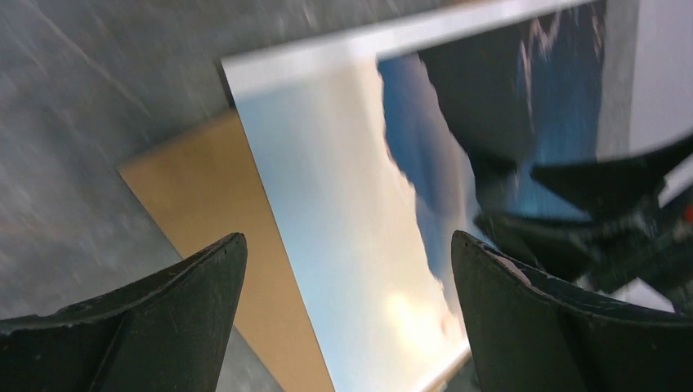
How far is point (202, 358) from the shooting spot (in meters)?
0.104

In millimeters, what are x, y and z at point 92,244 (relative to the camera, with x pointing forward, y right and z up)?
(150, -111, -20)

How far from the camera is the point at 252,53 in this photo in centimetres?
17.1

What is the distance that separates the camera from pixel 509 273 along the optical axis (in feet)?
0.319

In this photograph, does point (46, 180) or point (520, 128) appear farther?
point (520, 128)

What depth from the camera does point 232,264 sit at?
130 millimetres

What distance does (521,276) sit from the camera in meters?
0.095

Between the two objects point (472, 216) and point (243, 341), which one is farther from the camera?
point (472, 216)

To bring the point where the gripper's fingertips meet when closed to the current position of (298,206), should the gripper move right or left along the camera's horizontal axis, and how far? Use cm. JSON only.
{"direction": "left", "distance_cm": 2.9}

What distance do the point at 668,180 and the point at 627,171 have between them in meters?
0.024

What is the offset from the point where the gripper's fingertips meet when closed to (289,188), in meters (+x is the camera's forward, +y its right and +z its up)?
(0.047, -0.033, 0.024)

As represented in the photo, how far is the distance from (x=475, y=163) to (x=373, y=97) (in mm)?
120

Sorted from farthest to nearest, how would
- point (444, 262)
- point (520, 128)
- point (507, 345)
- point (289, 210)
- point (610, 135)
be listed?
point (610, 135)
point (520, 128)
point (444, 262)
point (289, 210)
point (507, 345)

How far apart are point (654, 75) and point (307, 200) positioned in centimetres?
51.8

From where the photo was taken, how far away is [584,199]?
29.5cm

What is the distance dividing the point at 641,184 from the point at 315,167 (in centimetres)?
24.3

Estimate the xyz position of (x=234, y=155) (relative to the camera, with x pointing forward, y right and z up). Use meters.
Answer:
(0.175, -0.058, 0.021)

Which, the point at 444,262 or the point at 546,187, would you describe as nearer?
the point at 444,262

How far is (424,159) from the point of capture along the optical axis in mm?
254

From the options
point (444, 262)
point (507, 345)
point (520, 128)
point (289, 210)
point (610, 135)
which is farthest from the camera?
point (610, 135)

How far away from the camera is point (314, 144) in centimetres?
19.9

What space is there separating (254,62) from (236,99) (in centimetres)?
2.0

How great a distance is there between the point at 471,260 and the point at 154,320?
0.317 feet

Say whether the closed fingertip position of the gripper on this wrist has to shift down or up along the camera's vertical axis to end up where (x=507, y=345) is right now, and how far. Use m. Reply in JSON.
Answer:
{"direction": "down", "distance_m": 0.022}

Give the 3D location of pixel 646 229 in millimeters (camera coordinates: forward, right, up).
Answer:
(181, 153, -17)

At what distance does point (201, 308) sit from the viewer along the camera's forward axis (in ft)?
0.339

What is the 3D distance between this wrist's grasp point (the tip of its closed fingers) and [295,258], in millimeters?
70
